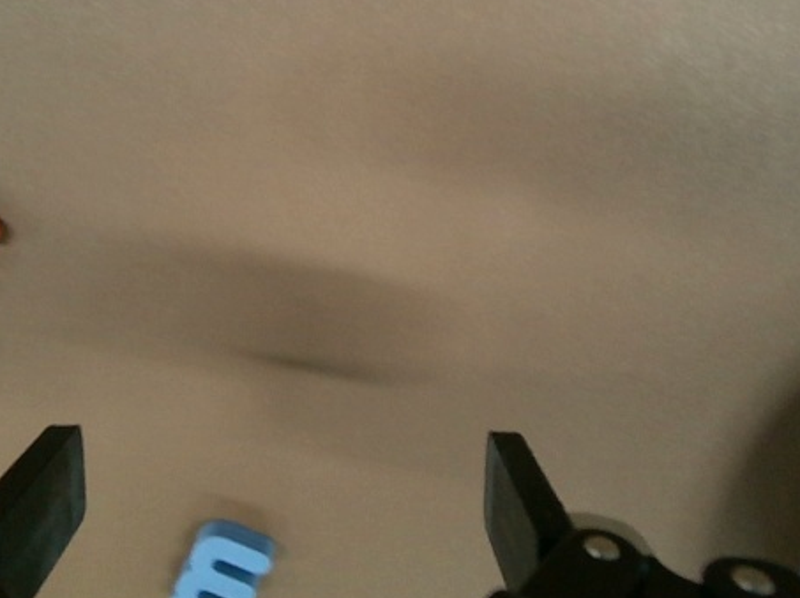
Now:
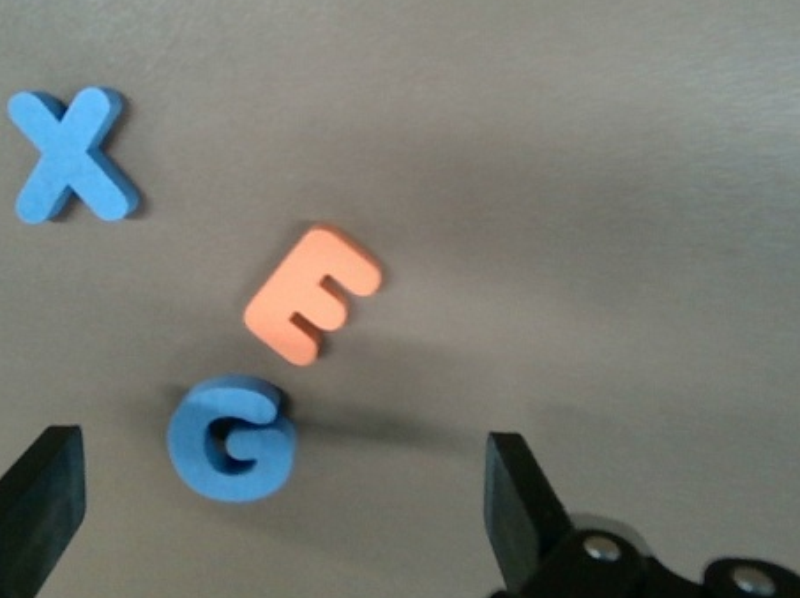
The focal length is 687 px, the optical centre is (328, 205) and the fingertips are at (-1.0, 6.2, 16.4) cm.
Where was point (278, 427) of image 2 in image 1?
out of view
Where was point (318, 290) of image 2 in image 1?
out of view
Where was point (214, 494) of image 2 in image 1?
out of view
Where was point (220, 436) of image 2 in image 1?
out of view
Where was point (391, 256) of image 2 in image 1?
[11, 214]
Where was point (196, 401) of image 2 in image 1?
out of view
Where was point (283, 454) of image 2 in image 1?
out of view
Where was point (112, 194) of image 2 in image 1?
out of view
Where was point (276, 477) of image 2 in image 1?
out of view
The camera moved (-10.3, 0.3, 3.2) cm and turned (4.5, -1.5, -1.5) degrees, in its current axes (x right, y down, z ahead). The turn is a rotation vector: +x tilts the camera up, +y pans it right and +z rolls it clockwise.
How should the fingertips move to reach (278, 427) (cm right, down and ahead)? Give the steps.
Same point in image 1: out of view, so can't triangulate
Depth ≈ 17.2 cm
Right of the camera = (x - centre x) · depth / focal length = (278 - 328) · 17.2 / 687 = -1.3 cm
Down from the camera = (y - centre y) · depth / focal length = (427 - 205) · 17.2 / 687 = 5.6 cm
From the fingertips = (right, down, depth) - fingertips = (-1.3, 5.6, 17.2) - (-1.0, 6.2, 16.4) = (-0.3, -0.6, 0.8) cm
Between the fingers? maybe
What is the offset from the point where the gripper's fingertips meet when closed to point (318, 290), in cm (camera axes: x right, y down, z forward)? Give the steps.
Same point in image 1: out of view, so can't triangulate
Depth ≈ 16.2 cm
Right of the camera = (x - centre x) · depth / focal length = (318 - 328) · 16.2 / 687 = -0.2 cm
Down from the camera = (y - centre y) · depth / focal length = (290 - 205) · 16.2 / 687 = 2.0 cm
From the fingertips = (right, down, depth) - fingertips = (-0.2, 2.0, 16.2) - (-1.0, 6.2, 16.4) = (0.8, -4.2, -0.2) cm
Between the fingers? no
